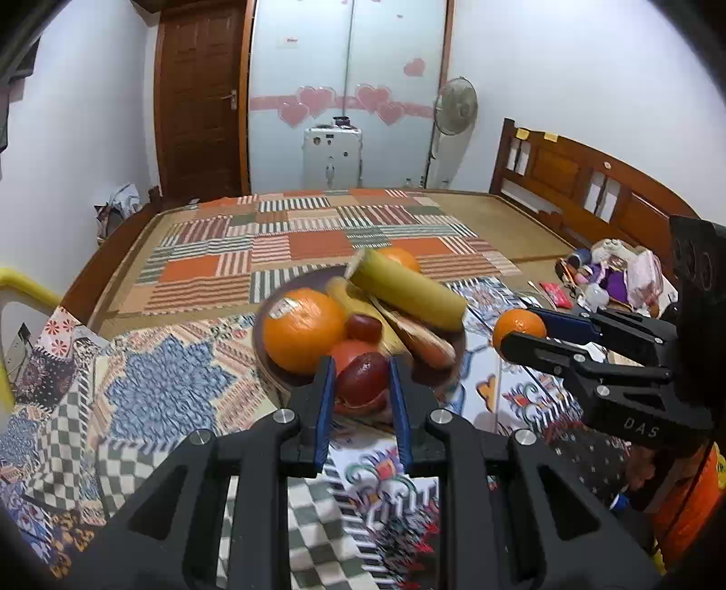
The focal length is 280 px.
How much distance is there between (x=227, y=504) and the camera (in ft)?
0.376

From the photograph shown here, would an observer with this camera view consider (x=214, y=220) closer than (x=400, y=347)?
No

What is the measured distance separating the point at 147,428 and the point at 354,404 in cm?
19.4

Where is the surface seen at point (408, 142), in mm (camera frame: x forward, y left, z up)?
(1999, -356, 1208)

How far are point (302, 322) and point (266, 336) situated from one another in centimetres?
3.2

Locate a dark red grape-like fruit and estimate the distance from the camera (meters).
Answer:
(361, 380), 0.113 meters

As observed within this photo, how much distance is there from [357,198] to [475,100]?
1.199 m

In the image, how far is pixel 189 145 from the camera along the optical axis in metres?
1.917

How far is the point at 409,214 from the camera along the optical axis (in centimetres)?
107.9

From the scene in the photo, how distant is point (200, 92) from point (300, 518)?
2811 millimetres

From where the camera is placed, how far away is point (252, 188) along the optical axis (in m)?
1.878

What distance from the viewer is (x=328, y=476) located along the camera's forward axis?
0.159 m

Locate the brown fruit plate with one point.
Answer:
(290,386)

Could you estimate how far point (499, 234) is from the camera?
40.78 inches

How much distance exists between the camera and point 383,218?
1.008 metres

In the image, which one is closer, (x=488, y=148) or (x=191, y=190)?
(x=488, y=148)

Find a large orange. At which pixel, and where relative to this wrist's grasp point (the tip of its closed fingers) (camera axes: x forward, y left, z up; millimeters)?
(304,328), offset (61, 42, 10)

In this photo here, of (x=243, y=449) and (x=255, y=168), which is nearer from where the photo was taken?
(x=243, y=449)

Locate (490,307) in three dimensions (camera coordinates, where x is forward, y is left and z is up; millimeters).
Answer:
(323, -158, -18)

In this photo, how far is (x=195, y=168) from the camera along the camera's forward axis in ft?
6.787
